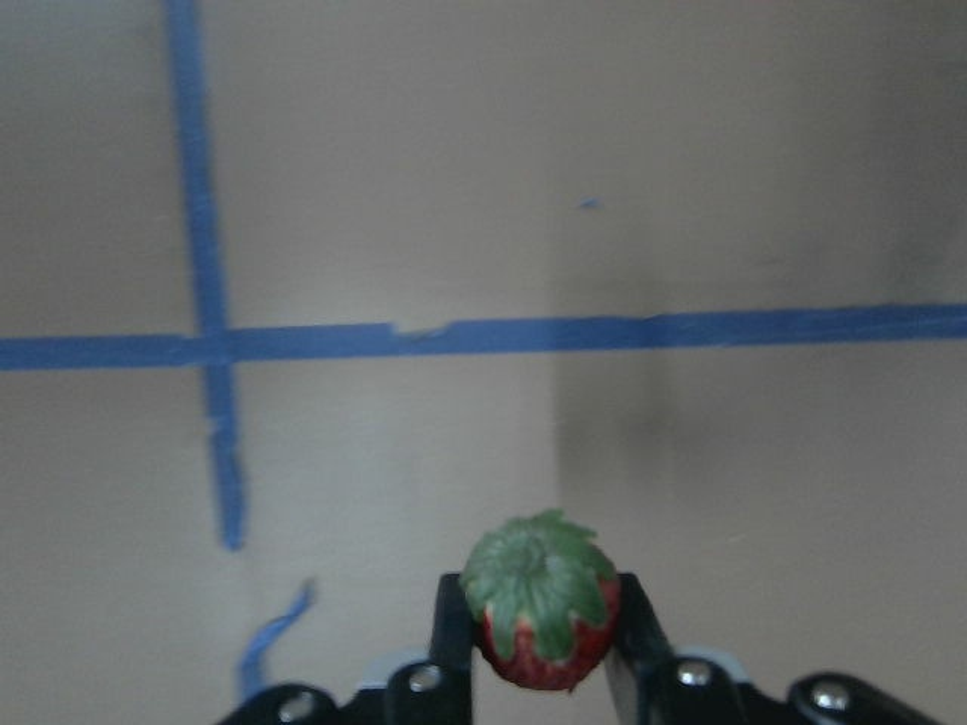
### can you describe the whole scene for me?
a black two-fingered gripper at the bottom of the view is holding a strawberry, leafy end towards the camera. behind it is a blurry greyish-beige surface with two strips of blue tape crossing on the left. there's also a loose, curled bit of blue tape near the bottom left and a tiny blue scrap further up.

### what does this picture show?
a black gripper is holding a red strawberry with green leaves above a plain surface marked with blue tape.

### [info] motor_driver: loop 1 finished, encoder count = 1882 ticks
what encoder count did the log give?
1882 ticks

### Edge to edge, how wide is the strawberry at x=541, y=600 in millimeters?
The strawberry at x=541, y=600: about 29 mm.

